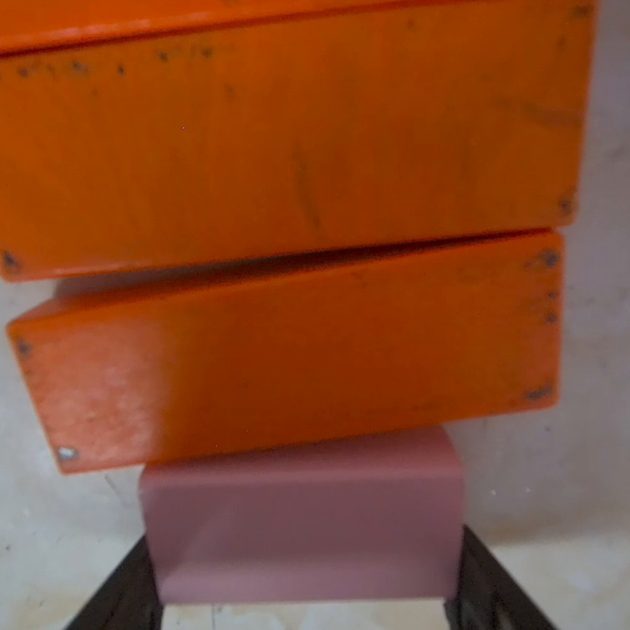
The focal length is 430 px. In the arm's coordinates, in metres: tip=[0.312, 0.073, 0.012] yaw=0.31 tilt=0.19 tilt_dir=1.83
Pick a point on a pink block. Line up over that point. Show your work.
Pink block: pixel (302, 495)
Spot straight below the gripper: (293, 563)
Gap right in the picture ≈ 0.001 m
Gap up in the picture ≈ 0.027 m
Picture right, in the arm's axes = (cos(yaw), sin(yaw)) = (cos(0.31), sin(0.31)) = (0.952, 0.305)
Picture up, in the arm's axes = (-sin(yaw), cos(yaw)) = (-0.305, 0.952)
Move = gap right × picture right + gap up × picture up = 0.001 × (0.952, 0.305) + 0.027 × (-0.305, 0.952) = (-0.007, 0.026) m
Target = tip + move = (0.312, 0.073) + (-0.007, 0.026) = (0.305, 0.099) m
Length of the move = √((-0.007)² + 0.026²) = 0.027 m
Lined up already (within 0.02 m)? 0.027 ≥ 0.02, so no
